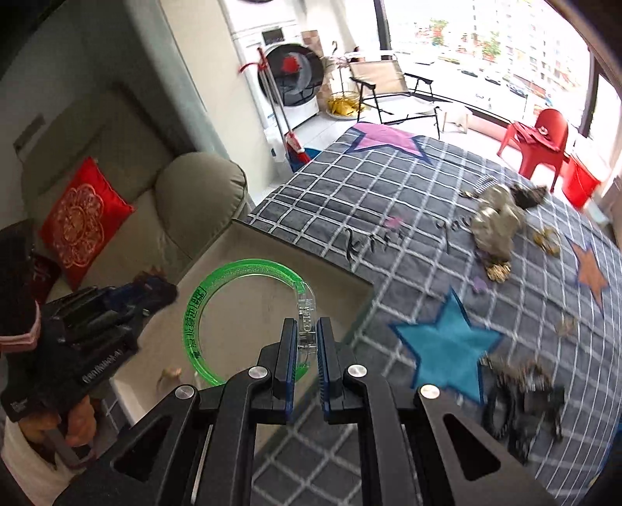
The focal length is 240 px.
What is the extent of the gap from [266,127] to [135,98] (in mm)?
726

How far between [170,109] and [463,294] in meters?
0.990

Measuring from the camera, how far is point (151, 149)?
0.773 m

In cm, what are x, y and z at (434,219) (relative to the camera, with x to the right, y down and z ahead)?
(17.8, -6.4, 28.8)

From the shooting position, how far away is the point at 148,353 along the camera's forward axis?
254 mm

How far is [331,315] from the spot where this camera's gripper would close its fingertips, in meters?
0.119

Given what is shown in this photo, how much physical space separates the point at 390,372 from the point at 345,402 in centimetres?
16.4

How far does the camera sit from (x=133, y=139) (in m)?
0.709

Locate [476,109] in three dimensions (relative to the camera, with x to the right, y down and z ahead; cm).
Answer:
(134.1, -121.7, 118.9)

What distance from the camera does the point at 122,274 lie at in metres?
0.499

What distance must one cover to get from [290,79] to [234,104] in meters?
0.757

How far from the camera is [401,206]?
0.310m

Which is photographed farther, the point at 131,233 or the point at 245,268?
the point at 131,233

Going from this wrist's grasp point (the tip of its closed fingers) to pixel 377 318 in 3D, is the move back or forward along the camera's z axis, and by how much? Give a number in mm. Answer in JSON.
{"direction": "forward", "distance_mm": 107}

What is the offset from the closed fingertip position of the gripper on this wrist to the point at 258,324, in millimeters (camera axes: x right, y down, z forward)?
(-46, 20, 97)

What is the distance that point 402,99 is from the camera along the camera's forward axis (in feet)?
3.916

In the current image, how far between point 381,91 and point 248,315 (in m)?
1.608

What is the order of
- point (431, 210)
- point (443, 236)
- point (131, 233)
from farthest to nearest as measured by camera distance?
1. point (131, 233)
2. point (431, 210)
3. point (443, 236)

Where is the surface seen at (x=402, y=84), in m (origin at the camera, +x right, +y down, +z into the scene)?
(0.660, -1.225, 1.171)

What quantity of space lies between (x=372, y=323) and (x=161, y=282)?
0.203m

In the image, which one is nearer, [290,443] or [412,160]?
[290,443]

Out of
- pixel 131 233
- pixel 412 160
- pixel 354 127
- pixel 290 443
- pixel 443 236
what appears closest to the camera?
pixel 290 443

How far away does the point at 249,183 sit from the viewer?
46.45 inches

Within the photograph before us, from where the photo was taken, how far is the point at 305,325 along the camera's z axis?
0.427 feet

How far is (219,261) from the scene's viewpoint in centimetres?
31.2

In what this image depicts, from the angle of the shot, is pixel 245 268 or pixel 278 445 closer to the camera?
pixel 245 268

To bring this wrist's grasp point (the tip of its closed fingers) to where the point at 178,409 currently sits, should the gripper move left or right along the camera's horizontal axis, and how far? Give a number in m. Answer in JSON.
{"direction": "left", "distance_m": 0.039}
